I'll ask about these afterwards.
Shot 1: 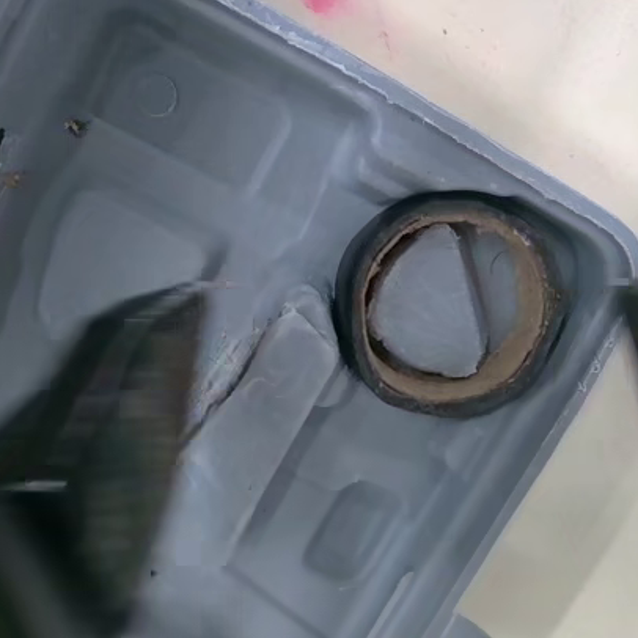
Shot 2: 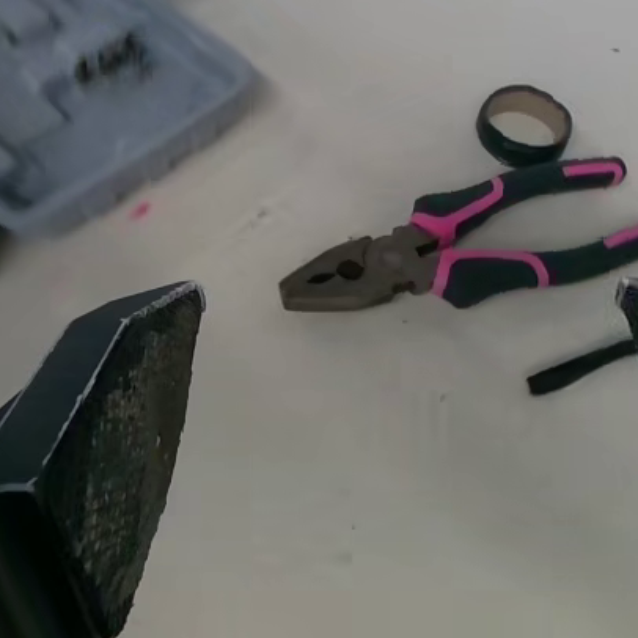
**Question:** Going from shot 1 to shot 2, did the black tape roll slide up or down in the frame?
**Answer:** Up

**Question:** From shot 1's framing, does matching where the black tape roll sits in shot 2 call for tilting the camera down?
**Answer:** Yes

